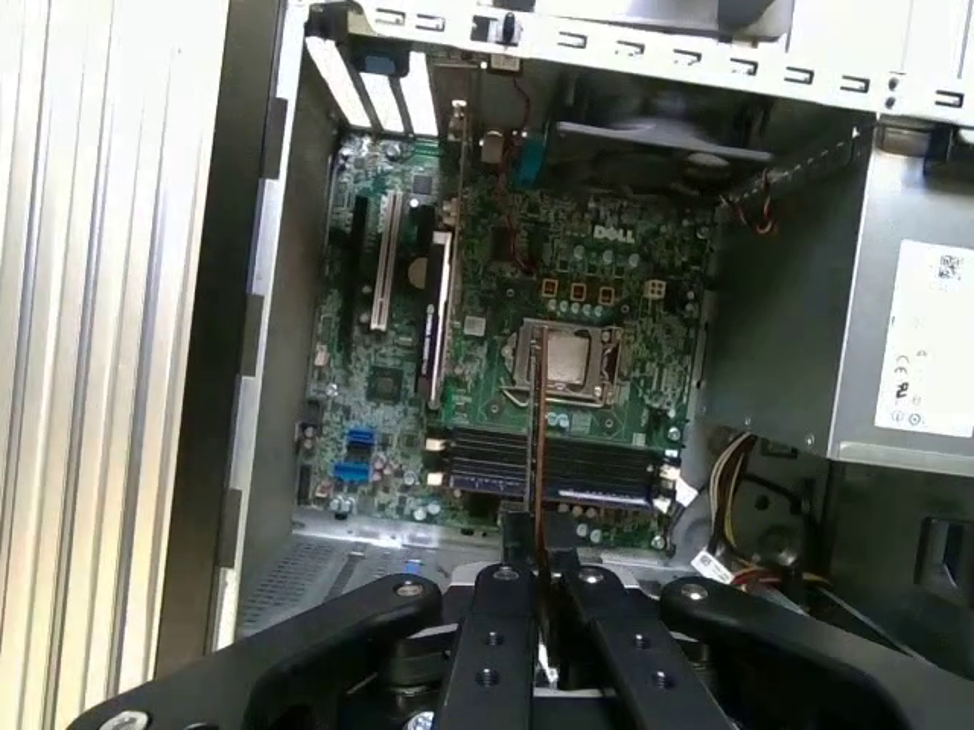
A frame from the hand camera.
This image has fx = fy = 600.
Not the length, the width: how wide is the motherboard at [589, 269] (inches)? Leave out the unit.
9.7

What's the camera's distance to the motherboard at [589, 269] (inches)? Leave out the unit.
15.3

